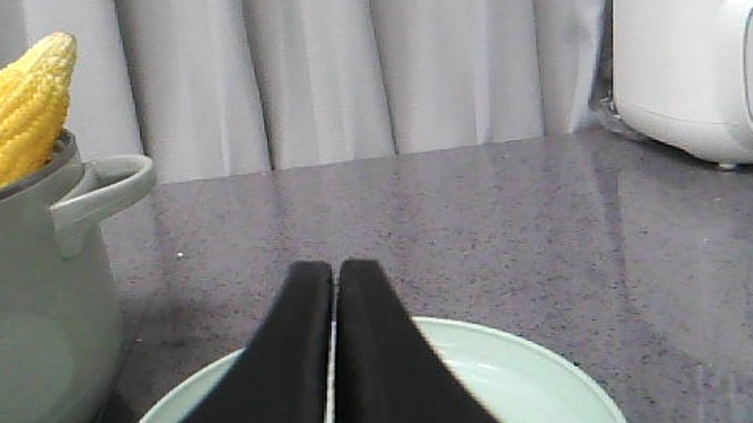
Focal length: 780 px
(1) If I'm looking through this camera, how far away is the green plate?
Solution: 33.1 centimetres
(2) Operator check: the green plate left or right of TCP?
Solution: Right
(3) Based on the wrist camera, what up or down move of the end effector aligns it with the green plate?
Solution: Down by 15.0 centimetres
